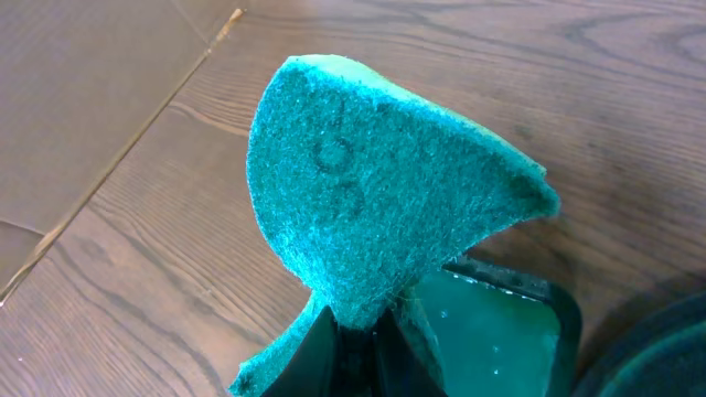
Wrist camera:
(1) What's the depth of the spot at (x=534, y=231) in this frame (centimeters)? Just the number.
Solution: 31.1
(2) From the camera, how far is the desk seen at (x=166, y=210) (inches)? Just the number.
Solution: 18.5
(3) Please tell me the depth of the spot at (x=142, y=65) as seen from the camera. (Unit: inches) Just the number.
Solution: 21.1
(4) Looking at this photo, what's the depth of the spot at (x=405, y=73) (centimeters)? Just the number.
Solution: 44.5
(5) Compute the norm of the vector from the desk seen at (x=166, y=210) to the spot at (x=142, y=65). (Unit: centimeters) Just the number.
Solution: 23.7
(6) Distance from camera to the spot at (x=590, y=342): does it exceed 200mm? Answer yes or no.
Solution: Yes
